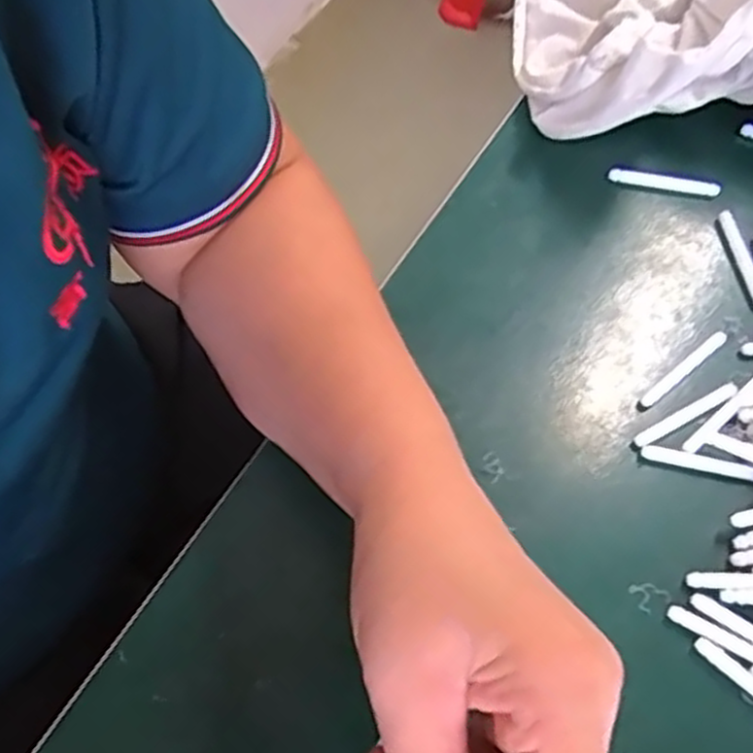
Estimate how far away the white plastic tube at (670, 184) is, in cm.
42.0
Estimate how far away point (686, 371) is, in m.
0.374
